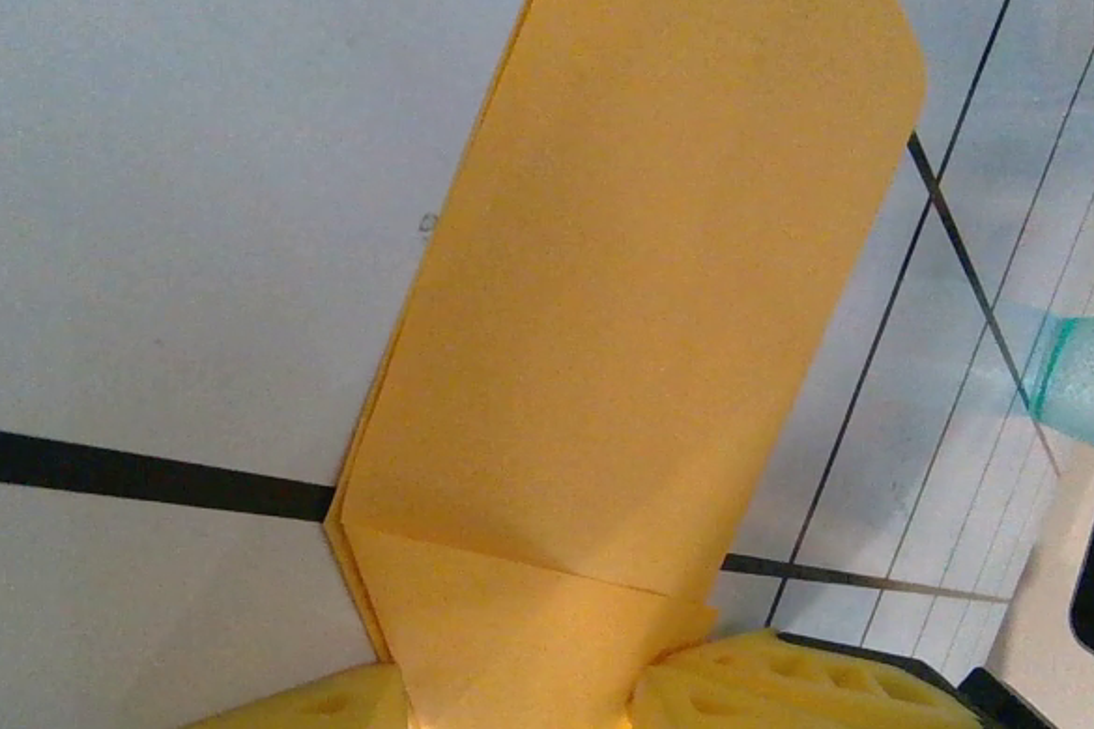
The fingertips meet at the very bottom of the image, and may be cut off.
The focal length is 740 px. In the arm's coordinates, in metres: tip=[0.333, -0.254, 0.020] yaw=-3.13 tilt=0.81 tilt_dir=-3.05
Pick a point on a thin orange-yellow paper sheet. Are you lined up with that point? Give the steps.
Thin orange-yellow paper sheet: pixel (672, 178)
Going straight down, the gripper lands at: (463, 663)
Gap right in the image ≈ 0.041 m
Gap up in the image ≈ 0.060 m
Image right, in the arm's axes = (cos(yaw), sin(yaw)) = (cos(-3.13), sin(-3.13)) = (-1.000, -0.012)
Image up, in the arm's axes = (-sin(yaw), cos(yaw)) = (0.012, -1.000)
Move = gap right × image right + gap up × image up = 0.041 × (-1.000, -0.012) + 0.060 × (0.012, -1.000) = (-0.040, -0.060) m
Target = tip + move = (0.333, -0.254) + (-0.040, -0.060) = (0.293, -0.314) m
Length of the move = √((-0.040)² + (-0.060)²) = 0.072 m
Lined up (within 0.02 m)? 0.072 ≥ 0.02, so no
